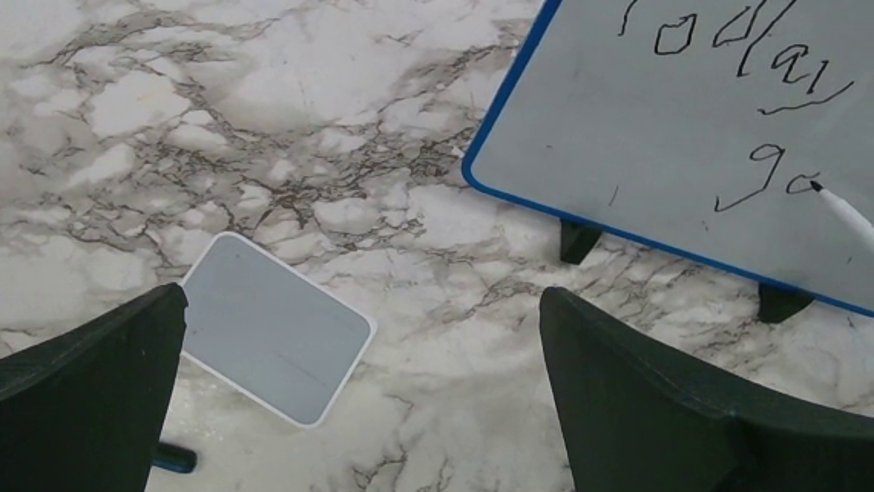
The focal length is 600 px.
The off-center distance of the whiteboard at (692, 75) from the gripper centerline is 14.2 centimeters to the right.
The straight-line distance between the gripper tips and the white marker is 28.7 centimeters.
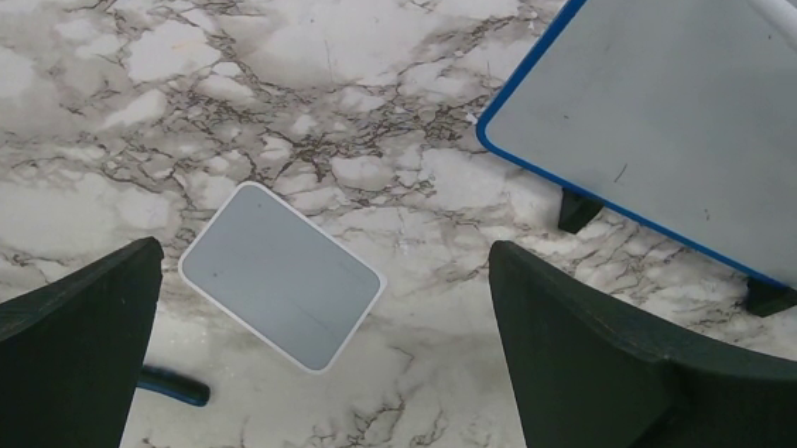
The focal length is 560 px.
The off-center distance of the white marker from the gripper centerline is 17.5 centimeters to the right.
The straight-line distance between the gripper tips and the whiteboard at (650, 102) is 21.1 centimeters.
